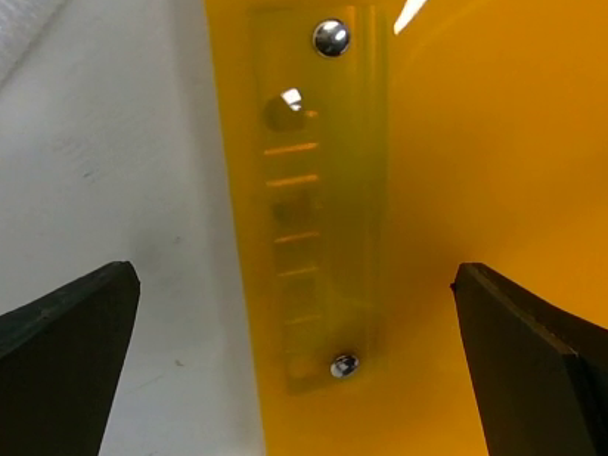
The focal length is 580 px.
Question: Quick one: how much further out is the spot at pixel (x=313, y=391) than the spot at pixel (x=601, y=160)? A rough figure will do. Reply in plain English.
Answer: Approximately 3 centimetres.

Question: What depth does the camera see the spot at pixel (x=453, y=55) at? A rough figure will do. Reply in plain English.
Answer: Approximately 13 centimetres.

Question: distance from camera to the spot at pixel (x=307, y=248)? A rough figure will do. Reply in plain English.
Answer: Maybe 15 centimetres.

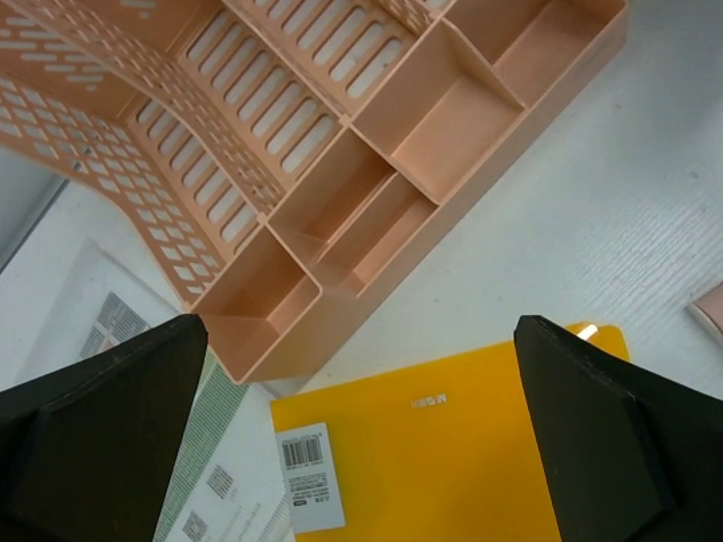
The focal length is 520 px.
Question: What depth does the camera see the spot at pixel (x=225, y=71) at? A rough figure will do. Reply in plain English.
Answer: Approximately 46 centimetres.

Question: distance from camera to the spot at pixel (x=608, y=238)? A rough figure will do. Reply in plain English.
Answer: Maybe 32 centimetres.

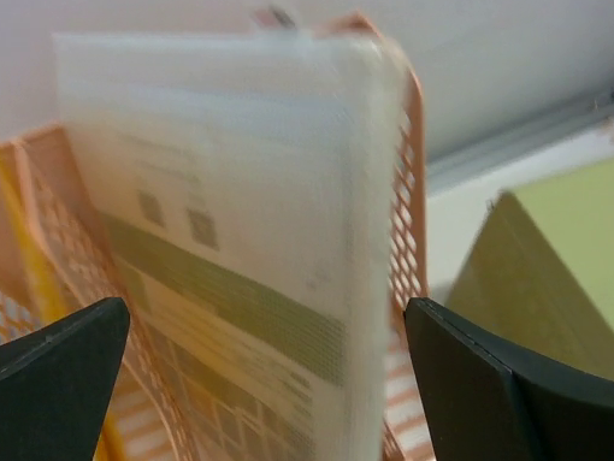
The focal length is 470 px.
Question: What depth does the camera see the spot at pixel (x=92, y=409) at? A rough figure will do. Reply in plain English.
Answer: Approximately 12 centimetres.

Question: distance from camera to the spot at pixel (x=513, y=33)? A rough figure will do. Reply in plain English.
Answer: Maybe 53 centimetres.

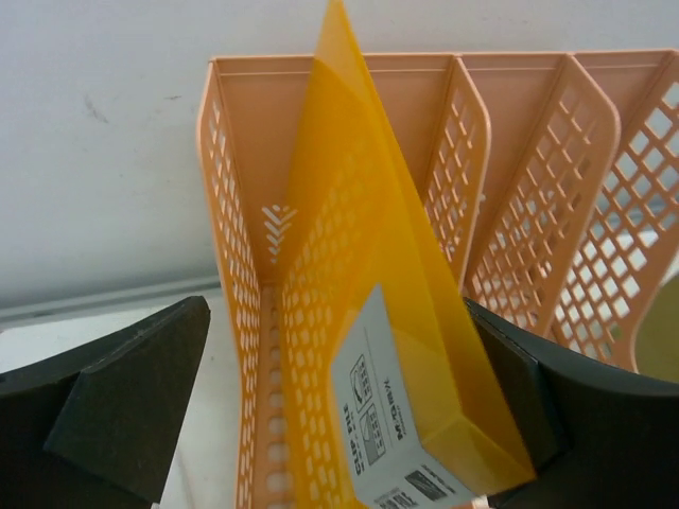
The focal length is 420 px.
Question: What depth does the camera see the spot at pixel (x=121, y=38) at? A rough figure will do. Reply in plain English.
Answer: Approximately 30 centimetres.

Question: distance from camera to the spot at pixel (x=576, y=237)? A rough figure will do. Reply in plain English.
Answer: Maybe 30 centimetres.

